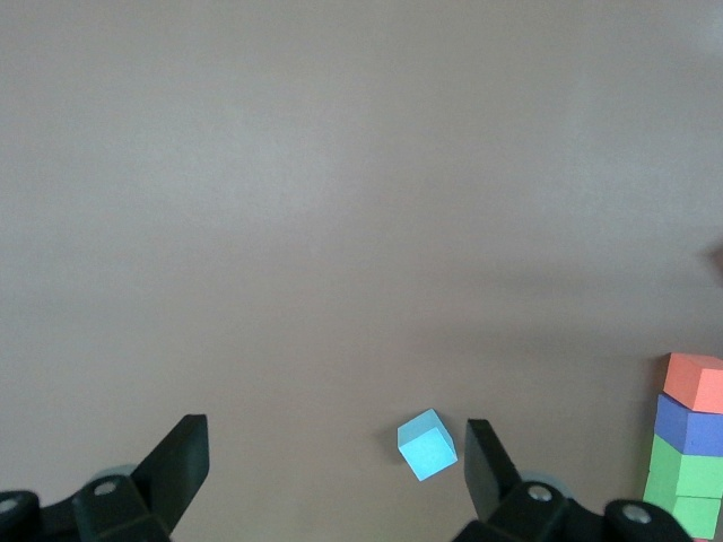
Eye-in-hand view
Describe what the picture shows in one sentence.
Two black gripper fingers reach in over a plain greyish surface, with a light blue cube near the right finger and a stack of orange, purple and green blocks at the right edge.
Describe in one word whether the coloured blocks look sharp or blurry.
Sharp
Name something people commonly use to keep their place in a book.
A bookmark
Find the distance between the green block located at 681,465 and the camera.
Estimated at 0.587 metres.
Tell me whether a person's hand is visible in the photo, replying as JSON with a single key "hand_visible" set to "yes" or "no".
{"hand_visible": "no"}
